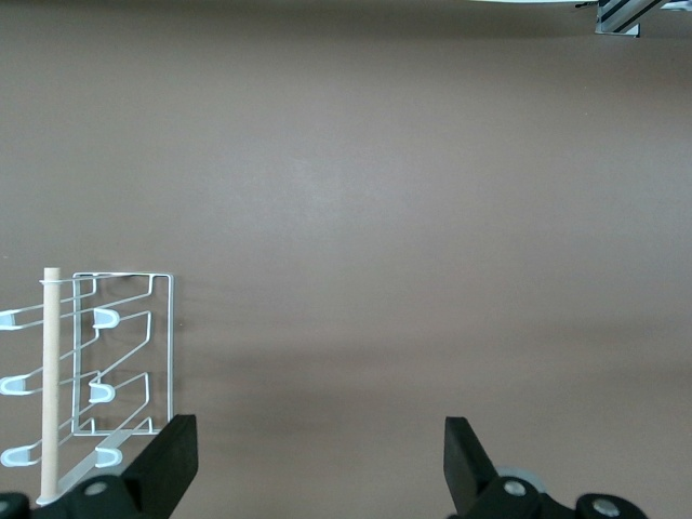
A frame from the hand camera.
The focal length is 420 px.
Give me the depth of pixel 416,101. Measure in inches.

Approx. 23.6 inches

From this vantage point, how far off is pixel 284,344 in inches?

Approx. 23.8 inches

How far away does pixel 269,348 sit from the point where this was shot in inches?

Approx. 23.8 inches

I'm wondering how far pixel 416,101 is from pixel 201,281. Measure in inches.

Approx. 15.8 inches

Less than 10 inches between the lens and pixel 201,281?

No

